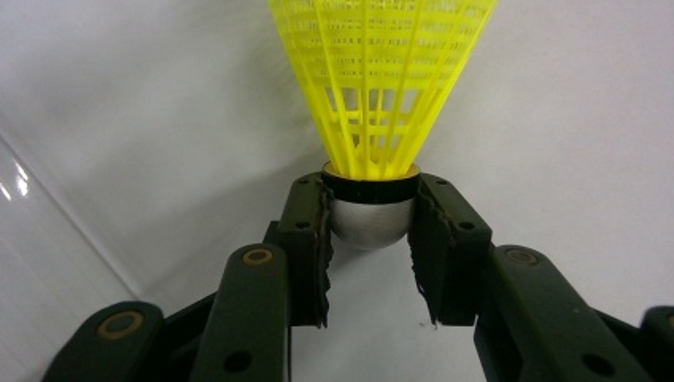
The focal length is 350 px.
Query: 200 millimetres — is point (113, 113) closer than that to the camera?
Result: yes
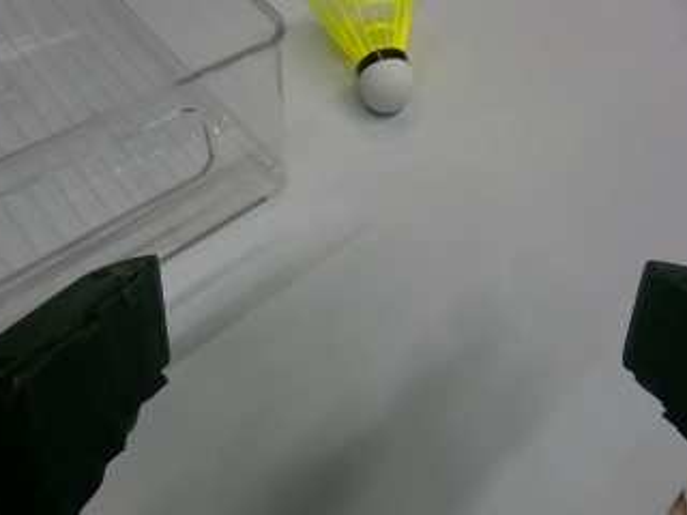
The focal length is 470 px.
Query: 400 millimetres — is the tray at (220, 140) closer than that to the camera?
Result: yes
